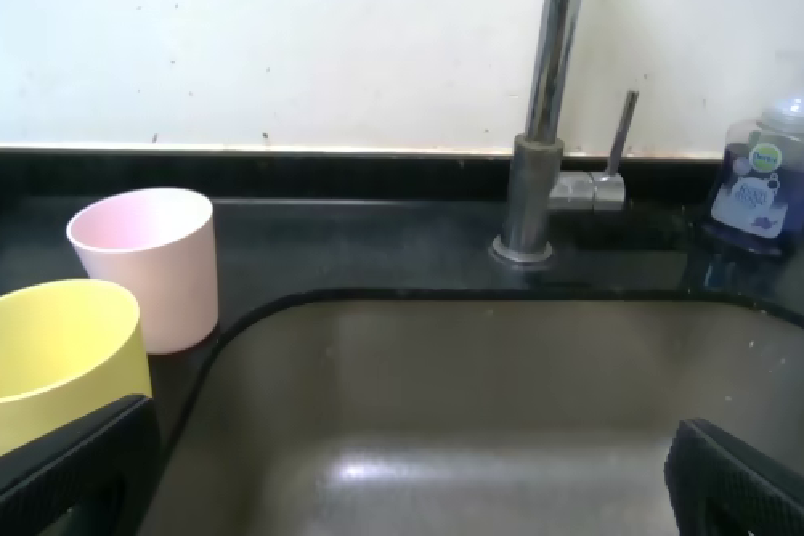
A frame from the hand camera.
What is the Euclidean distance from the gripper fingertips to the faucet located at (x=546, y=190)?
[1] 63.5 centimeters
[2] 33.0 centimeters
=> 2
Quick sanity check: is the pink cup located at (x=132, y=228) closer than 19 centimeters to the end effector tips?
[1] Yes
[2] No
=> 2
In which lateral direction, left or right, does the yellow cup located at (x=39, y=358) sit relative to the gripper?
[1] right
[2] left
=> 2
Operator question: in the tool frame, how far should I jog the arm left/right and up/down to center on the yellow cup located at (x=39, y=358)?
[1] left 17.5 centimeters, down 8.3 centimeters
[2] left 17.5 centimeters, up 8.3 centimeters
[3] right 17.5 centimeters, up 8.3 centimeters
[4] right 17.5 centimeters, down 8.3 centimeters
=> 1
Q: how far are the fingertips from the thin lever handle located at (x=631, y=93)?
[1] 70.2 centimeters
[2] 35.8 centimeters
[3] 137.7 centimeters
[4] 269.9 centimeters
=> 2
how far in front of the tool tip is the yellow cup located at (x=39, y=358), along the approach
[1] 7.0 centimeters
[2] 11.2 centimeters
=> 2
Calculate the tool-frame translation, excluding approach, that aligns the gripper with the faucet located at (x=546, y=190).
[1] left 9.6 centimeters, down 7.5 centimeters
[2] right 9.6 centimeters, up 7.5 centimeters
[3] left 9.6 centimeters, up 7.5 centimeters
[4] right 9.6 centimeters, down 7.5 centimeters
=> 4
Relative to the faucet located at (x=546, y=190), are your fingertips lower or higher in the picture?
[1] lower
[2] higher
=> 1
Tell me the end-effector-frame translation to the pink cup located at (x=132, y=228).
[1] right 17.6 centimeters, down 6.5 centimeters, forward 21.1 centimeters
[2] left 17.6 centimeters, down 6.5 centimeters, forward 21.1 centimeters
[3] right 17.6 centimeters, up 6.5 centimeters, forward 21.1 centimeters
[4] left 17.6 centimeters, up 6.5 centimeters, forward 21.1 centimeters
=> 2
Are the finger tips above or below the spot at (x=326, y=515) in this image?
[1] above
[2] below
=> 1
